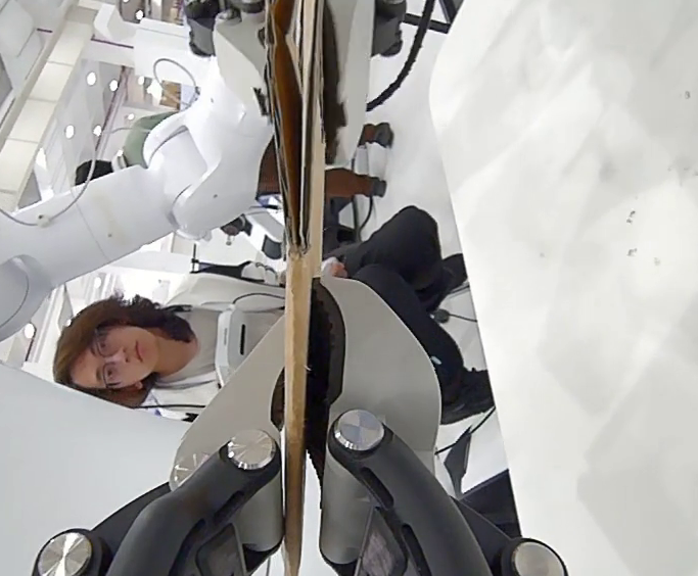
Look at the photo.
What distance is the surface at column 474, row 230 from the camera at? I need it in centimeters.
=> about 46.0 centimeters
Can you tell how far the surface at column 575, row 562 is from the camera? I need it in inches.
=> about 11.3 inches
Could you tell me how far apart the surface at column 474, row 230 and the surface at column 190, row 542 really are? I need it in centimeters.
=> about 42.3 centimeters
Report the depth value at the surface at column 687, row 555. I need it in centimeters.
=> about 22.1 centimeters
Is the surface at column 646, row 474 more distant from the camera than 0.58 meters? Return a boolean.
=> false
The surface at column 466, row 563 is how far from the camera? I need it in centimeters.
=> about 6.7 centimeters
